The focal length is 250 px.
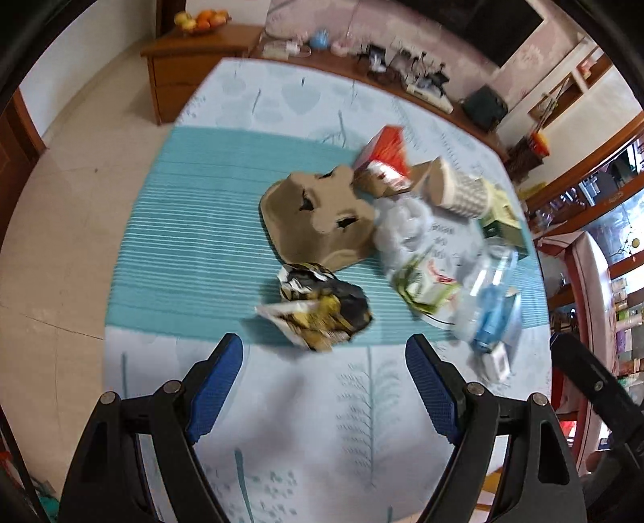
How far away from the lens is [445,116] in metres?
1.060

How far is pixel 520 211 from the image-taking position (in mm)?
406

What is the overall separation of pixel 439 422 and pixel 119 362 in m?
0.213

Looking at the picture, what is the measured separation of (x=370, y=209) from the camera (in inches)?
7.76

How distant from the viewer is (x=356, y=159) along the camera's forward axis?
274 mm

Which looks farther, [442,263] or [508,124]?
[508,124]

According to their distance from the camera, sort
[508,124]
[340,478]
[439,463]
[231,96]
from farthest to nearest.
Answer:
1. [508,124]
2. [231,96]
3. [439,463]
4. [340,478]

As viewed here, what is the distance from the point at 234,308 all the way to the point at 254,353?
3.8cm

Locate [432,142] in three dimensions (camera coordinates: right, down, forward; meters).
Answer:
(0.190, -0.223, 0.353)

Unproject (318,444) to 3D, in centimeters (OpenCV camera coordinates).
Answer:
(-0.2, 13.8, 16.6)

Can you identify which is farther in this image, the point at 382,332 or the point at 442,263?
the point at 442,263

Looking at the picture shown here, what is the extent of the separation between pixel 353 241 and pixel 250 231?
8.9 centimetres

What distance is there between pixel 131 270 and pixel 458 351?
32.8cm

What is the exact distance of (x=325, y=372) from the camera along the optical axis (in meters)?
0.187

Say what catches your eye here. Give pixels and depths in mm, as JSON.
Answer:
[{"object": "teal runner", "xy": [193, 250], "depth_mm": 186}, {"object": "counter", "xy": [281, 422], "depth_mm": 164}]

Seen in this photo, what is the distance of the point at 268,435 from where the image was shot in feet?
0.517

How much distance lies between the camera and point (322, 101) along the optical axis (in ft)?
0.978

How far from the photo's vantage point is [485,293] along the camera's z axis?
0.258 m
